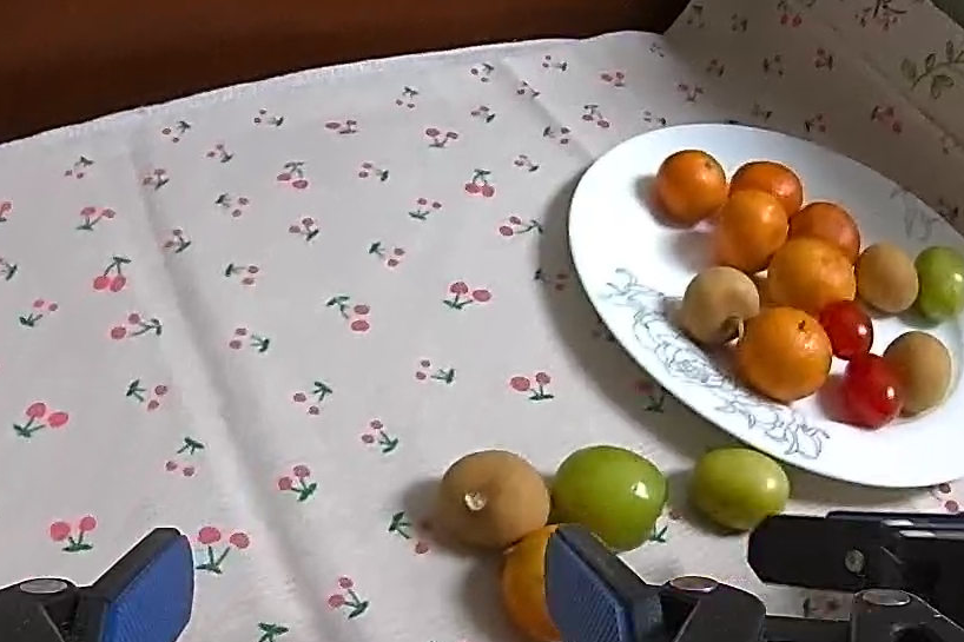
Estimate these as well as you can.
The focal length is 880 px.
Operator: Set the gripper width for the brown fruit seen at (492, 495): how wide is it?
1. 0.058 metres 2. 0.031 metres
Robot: 2
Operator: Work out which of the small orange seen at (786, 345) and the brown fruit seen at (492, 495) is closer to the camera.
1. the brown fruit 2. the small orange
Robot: 1
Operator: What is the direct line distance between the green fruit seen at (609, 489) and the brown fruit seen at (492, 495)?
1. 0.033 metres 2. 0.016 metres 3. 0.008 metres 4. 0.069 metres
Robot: 1
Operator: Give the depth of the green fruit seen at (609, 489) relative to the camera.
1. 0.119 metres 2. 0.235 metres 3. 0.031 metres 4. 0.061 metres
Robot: 2
